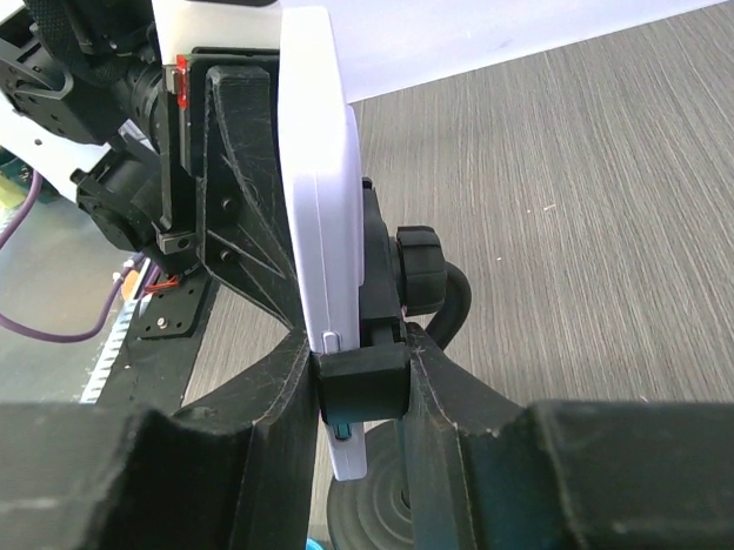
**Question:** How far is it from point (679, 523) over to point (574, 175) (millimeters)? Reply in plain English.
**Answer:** About 426 mm, straight-line.

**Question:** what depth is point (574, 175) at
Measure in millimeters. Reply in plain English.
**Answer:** I'd estimate 408 mm.

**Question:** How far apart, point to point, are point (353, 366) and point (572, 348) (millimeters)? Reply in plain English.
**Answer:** The distance is about 262 mm.

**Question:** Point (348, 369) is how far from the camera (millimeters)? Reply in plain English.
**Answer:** That's 106 mm.

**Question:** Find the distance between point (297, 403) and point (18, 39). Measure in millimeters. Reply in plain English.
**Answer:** About 304 mm apart.

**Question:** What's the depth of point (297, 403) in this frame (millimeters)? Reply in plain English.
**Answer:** It's roughly 86 mm from the lens.

